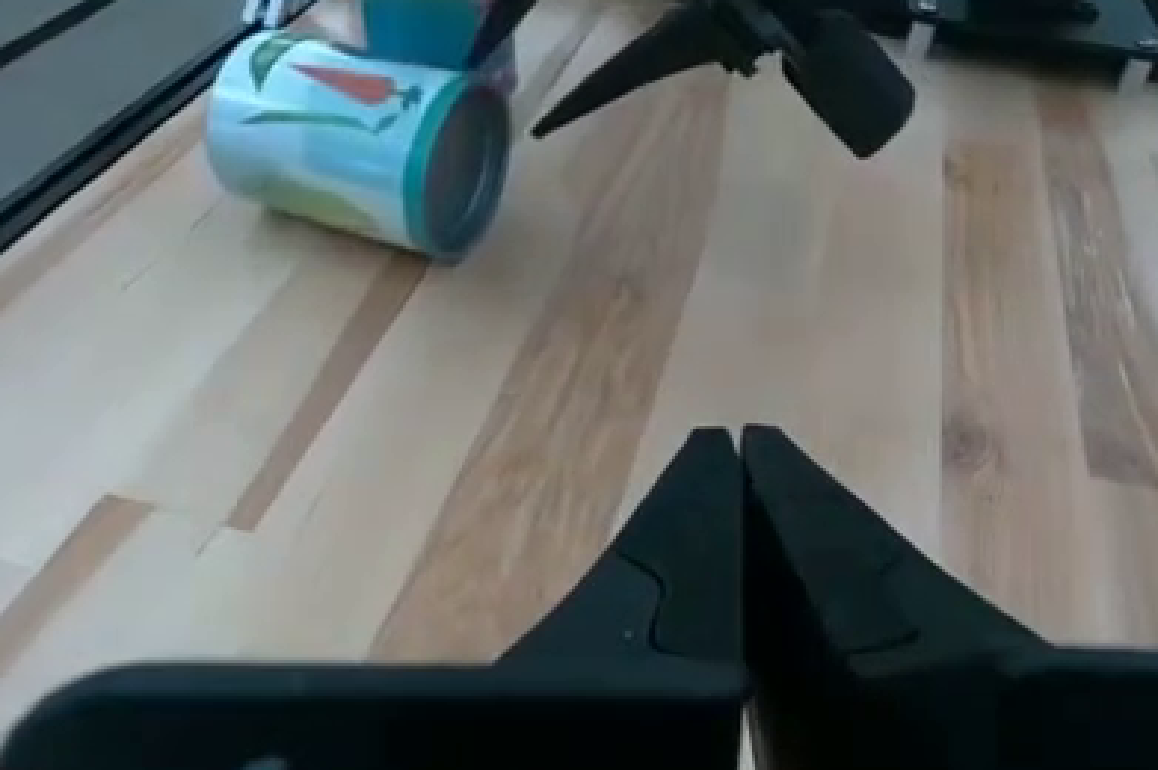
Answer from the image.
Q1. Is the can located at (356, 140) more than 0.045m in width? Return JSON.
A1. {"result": true}

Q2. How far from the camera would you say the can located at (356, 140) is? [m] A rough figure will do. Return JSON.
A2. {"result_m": 0.31}

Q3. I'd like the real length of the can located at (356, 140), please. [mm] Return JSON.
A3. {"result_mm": 102}

